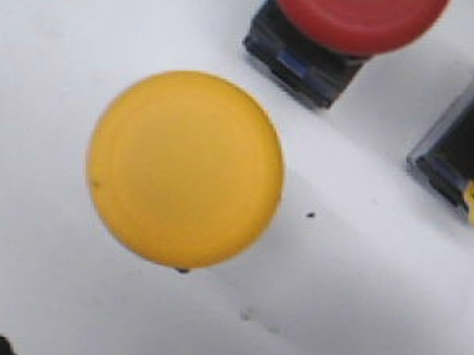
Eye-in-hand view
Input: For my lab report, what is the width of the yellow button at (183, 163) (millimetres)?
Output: The span of the yellow button at (183, 163) from edge to edge is 37 millimetres.
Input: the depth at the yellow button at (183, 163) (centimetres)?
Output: The estimated depth of the yellow button at (183, 163) from the camera is 15.5 centimetres.
